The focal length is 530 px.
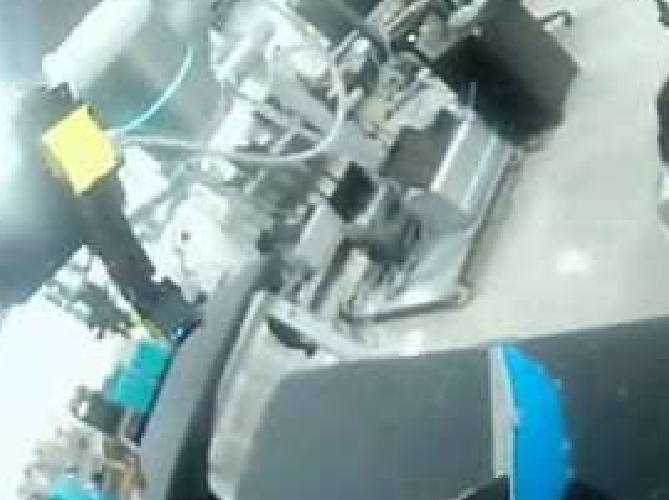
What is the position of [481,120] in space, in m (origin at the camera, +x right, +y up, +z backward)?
(0.582, 0.543, -2.060)

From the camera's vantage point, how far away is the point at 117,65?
408 millimetres

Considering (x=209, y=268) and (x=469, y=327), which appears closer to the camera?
(x=469, y=327)

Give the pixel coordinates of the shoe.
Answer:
(524, 431)

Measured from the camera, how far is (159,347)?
101.07 inches

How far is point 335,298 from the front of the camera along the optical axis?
9.835 ft

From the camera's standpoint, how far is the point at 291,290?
3.520 meters

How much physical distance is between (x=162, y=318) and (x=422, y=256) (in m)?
1.929

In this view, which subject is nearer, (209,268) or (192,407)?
(192,407)

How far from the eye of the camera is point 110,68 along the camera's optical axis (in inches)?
15.99

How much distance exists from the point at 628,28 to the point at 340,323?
2036 mm

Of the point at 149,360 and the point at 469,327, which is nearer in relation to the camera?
the point at 469,327

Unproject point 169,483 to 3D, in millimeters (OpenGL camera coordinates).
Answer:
(-412, -493, -1070)

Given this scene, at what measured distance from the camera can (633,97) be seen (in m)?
1.626

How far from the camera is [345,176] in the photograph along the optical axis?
2.466 metres

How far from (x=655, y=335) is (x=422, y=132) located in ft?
6.162

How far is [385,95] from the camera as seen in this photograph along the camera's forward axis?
449.2 centimetres

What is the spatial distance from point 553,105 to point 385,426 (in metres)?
1.979
